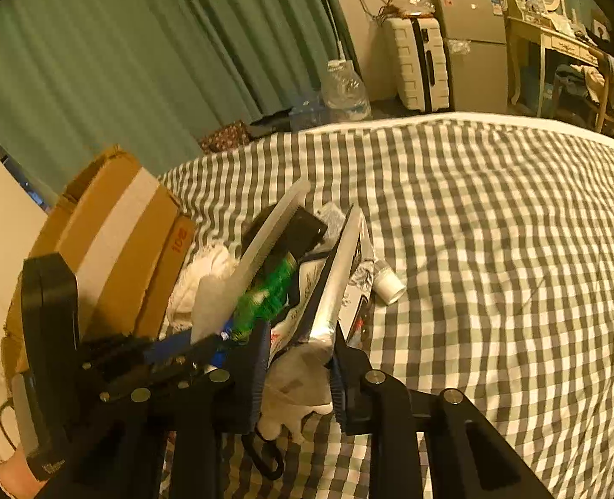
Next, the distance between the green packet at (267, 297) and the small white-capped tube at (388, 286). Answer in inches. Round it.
4 inches
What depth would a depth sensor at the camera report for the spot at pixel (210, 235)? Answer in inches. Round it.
11 inches
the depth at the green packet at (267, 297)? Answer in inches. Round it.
7 inches
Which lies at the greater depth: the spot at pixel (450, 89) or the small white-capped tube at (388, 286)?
The spot at pixel (450, 89)
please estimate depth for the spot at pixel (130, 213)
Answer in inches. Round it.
8 inches
